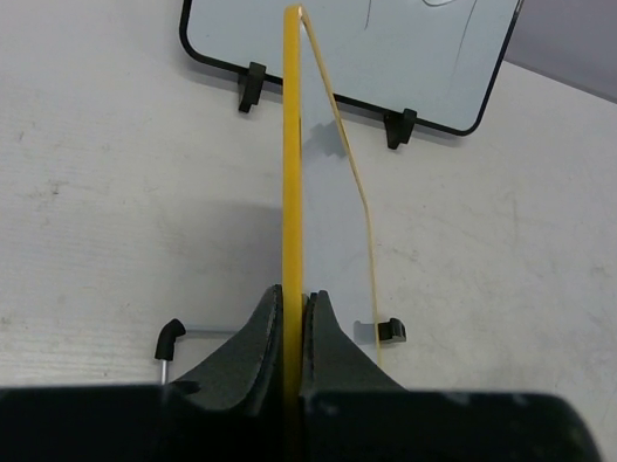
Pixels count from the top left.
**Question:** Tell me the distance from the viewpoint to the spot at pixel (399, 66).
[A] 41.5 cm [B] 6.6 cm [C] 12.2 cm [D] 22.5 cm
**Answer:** A

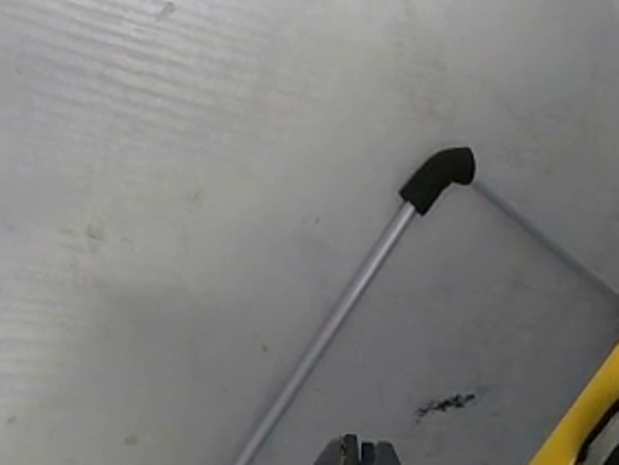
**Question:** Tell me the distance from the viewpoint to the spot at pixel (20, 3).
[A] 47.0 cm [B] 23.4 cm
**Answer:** B

